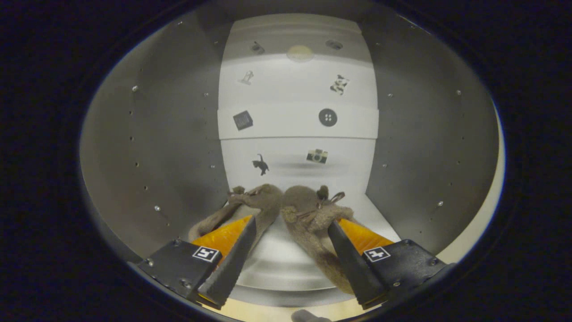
Depth-wise, the surface at x=198, y=115 or the surface at x=343, y=241: which comes first?
=> surface at x=343, y=241
The surface at x=267, y=141 closer than the surface at x=184, y=163?
=> no
Which is the more faraway one, the surface at x=339, y=231 or the surface at x=315, y=137?
=> surface at x=315, y=137
Estimate the distance between the camera and the cat @ x=260, y=164. I need it in cm. Roughly is fine.
=> 29
From the camera, how far is the surface at x=235, y=85 in cm? Roughly is fine.
=> 24
